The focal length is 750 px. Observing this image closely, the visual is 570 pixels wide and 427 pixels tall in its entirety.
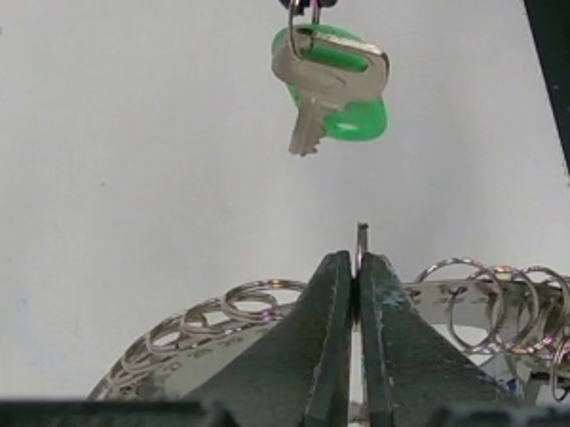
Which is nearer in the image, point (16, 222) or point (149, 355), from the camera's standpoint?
point (149, 355)

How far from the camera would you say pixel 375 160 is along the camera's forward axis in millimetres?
411

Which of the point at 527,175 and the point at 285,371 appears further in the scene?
the point at 527,175

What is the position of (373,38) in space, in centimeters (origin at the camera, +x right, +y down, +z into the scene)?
(5.4, -10.7, 45.0)

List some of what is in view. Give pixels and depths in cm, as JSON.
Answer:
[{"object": "green key", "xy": [331, 90], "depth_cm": 16.0}]

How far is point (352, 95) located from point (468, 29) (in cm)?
30.6

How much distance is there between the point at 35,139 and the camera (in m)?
0.47

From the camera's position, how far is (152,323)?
1.295 feet

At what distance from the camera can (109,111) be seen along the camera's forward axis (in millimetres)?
468

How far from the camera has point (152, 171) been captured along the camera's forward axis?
43.9 cm

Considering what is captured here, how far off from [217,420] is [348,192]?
0.37 m

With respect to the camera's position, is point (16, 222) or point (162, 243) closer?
point (162, 243)

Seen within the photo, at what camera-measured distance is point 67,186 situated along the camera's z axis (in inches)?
17.64

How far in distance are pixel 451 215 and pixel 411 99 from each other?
7.8 centimetres

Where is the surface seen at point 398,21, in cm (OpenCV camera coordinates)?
(7.0, -11.9, 45.2)

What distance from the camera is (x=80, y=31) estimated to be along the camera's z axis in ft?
1.65

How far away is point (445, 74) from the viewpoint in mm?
428

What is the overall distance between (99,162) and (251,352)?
37.0cm
